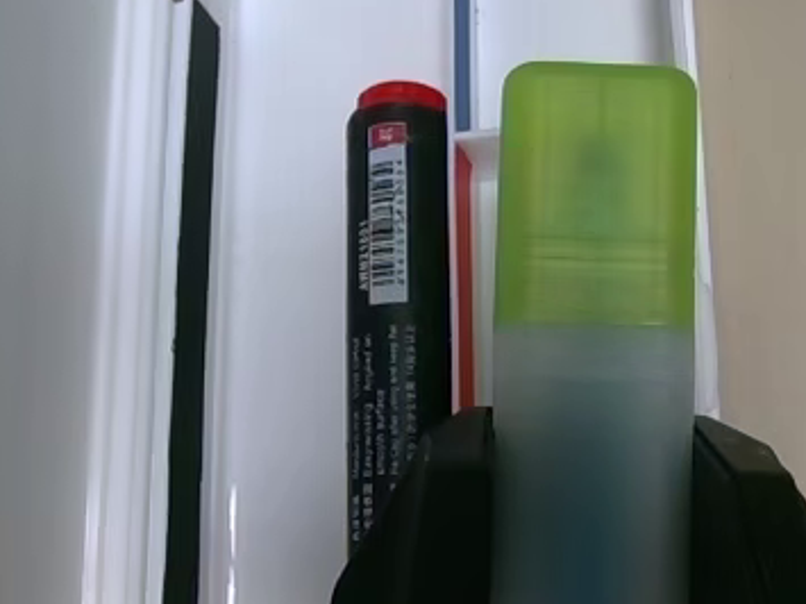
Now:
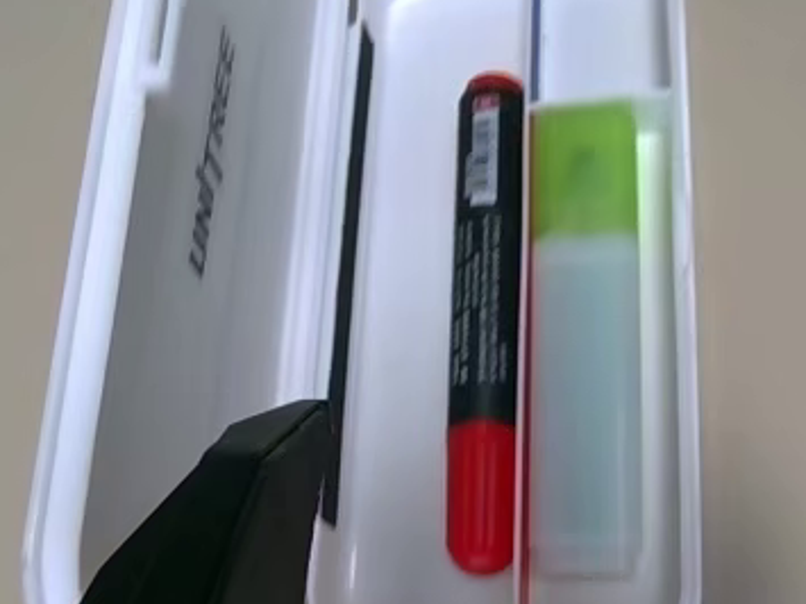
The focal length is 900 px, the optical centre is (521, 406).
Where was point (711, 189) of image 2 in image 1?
[738, 259]
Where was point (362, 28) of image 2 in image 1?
[193, 6]
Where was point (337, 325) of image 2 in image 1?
[178, 484]
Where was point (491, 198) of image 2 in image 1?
[400, 295]
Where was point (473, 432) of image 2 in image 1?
out of view
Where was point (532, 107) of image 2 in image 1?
[460, 135]
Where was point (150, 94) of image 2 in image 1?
out of view
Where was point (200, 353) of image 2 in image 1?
out of view
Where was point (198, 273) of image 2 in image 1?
out of view
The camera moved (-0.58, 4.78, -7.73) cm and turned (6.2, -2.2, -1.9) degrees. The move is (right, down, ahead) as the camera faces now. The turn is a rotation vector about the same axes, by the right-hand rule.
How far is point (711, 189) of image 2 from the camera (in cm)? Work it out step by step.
Same point in image 1: (738, 259)
Lens distortion: small
Corrected for the turn = (738, 259) rotated by (-6.2, 2.2, 1.9) degrees = (775, 364)
Disparity in y = 364 - 189 = 175 px
Pixels from centre = 364 - 406 = -42 px
Depth = (focal length * move down - pixels from centre * move ahead) / disparity = (900 * 4.78 - (-42) * (-7.73)) / 175 = (4302 - 324.66) / 175 = 3977.34 / 175 = 22.7 cm
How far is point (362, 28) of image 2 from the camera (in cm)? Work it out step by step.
Same point in image 1: (193, 6)
Lens distortion: small
Corrected for the turn = (193, 6) rotated by (-6.2, 2.2, 1.9) degrees = (255, 112)
Disparity in x = 255 - 362 = -107 px
Pixels from centre = 255 - 521 = -266 px
Depth = (focal length * move right - pixels from centre * move ahead) / disparity = (900 * (-0.58) - (-266) * (-7.73)) / (-107) = (-522 - 2056.18) / (-107) = -2578.18 / (-107) = 24.1 cm
